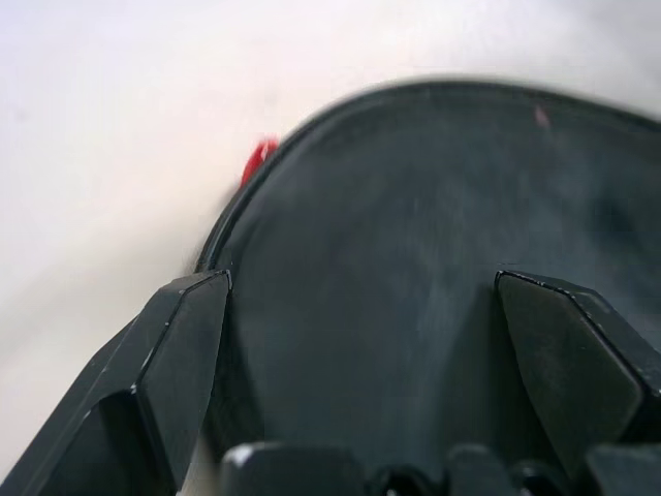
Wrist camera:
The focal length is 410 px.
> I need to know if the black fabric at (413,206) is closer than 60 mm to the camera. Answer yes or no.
No
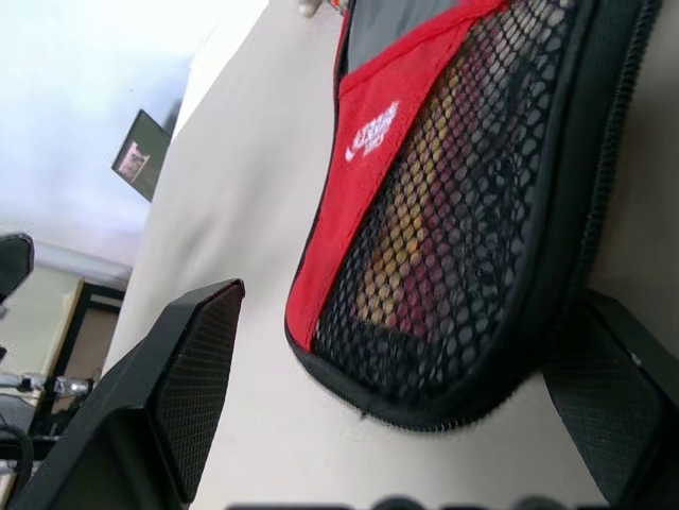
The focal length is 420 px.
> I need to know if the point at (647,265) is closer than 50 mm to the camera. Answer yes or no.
No
